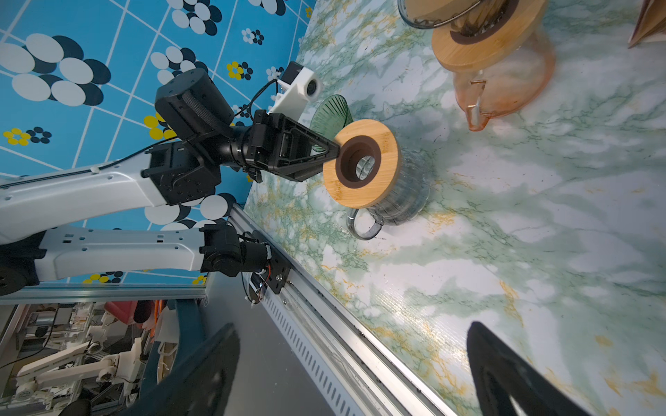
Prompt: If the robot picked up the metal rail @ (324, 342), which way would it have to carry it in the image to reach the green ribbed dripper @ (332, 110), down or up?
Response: up

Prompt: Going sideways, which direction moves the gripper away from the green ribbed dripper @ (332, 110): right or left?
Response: right

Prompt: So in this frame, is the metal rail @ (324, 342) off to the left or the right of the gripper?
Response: left

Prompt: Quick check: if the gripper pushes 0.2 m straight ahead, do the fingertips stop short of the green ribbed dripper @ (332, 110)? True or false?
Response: true

